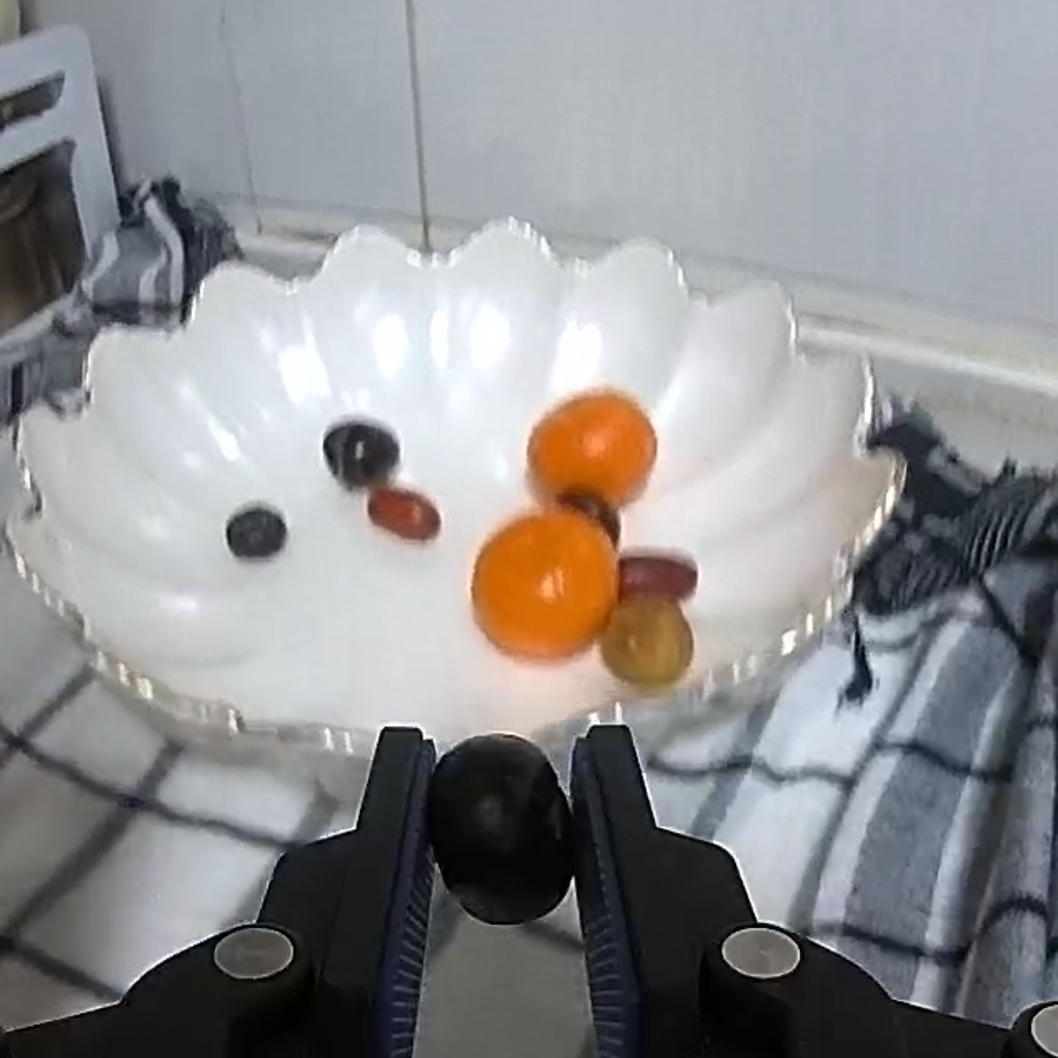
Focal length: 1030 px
is the dark round fruit at column 500, row 810 farther from the camera than the orange at column 537, row 585 or closer? choose one please
A) farther B) closer
B) closer
Depth from the camera, the bowl at column 342, row 638 as reference: is the dark round fruit at column 500, row 810 farther or closer?
A) farther B) closer
B) closer
The orange at column 537, row 585 doesn't move. Which way, right or left, does the bowl at column 342, row 638 need to travel in the image to reach it?
A) left B) right
B) right
Does the orange at column 537, row 585 measure less than 2 centimetres in width?
A) Yes B) No
B) No
